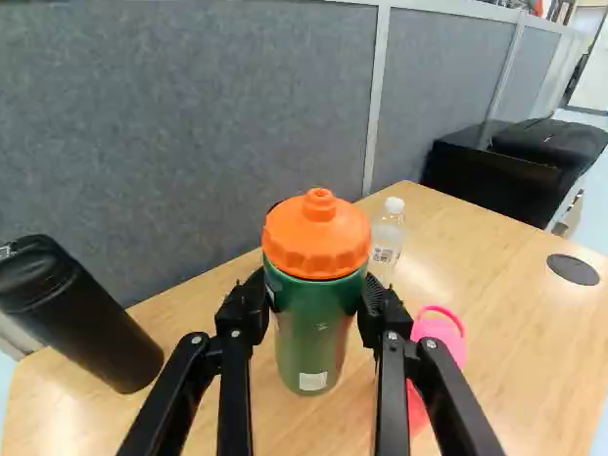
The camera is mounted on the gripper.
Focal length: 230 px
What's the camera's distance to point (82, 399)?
approximately 327 mm

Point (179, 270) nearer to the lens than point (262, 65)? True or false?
false

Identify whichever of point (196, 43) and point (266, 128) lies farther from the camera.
point (266, 128)

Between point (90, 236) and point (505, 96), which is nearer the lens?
point (90, 236)

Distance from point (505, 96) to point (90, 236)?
approximately 1654 mm

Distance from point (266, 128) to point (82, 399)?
approximately 541 mm

